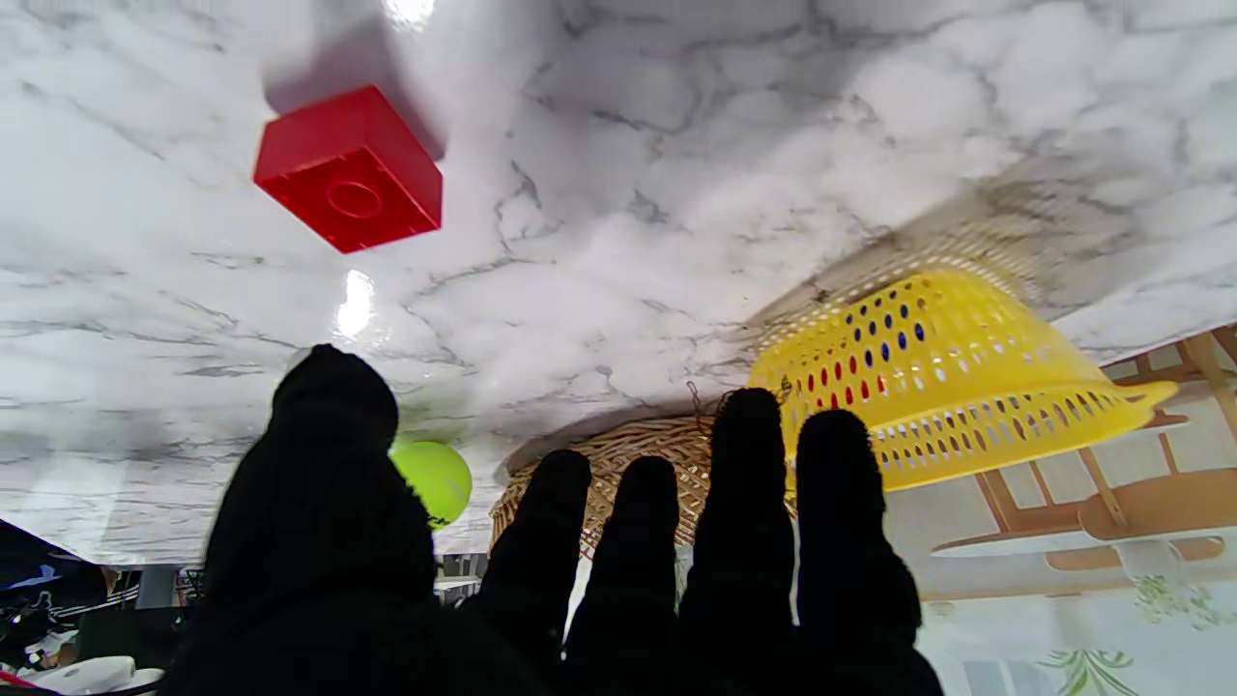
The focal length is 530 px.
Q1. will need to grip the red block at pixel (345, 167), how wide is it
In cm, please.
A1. approximately 3.9 centimeters

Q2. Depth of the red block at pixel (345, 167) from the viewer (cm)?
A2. approximately 12.9 centimeters

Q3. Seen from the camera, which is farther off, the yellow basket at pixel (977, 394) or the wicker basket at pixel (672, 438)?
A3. the wicker basket

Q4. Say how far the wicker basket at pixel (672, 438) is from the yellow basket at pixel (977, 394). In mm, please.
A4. approximately 206 millimeters

